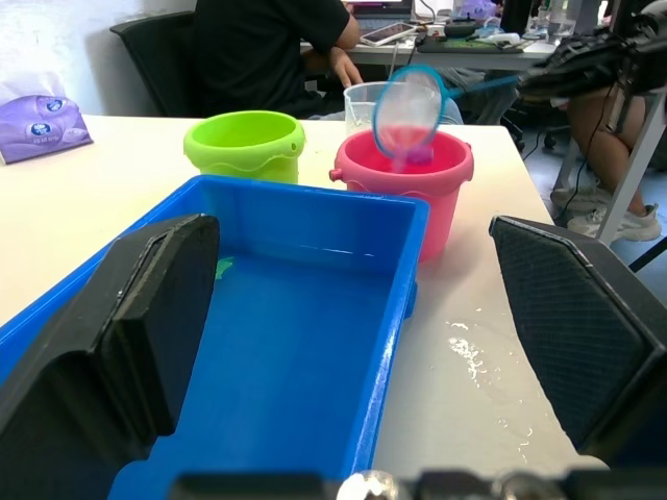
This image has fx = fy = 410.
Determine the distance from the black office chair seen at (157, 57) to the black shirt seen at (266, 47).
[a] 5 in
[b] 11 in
b

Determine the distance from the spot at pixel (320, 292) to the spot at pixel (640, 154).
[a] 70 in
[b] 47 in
b

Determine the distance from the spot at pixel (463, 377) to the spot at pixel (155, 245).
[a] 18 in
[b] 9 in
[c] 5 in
b

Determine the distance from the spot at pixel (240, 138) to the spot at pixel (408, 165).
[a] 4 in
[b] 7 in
b

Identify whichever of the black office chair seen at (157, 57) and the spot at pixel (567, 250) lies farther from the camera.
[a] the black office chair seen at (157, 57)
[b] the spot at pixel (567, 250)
a

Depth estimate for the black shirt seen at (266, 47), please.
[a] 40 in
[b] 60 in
a

